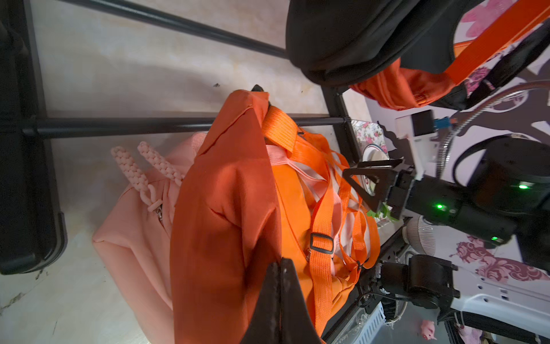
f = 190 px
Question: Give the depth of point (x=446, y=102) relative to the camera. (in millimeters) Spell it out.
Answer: Three hundred five millimetres

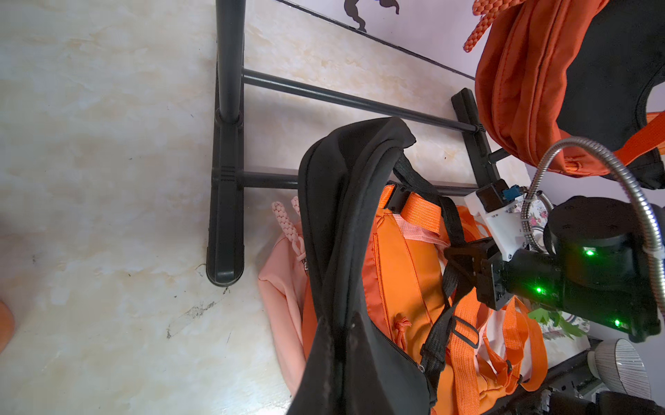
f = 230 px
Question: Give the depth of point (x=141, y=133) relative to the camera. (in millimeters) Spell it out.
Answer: Two hundred eighty-eight millimetres

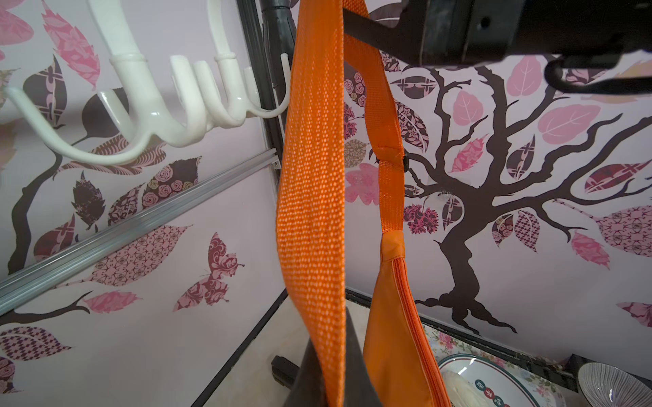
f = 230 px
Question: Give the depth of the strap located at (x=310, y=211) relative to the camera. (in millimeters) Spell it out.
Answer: Seventy-nine millimetres

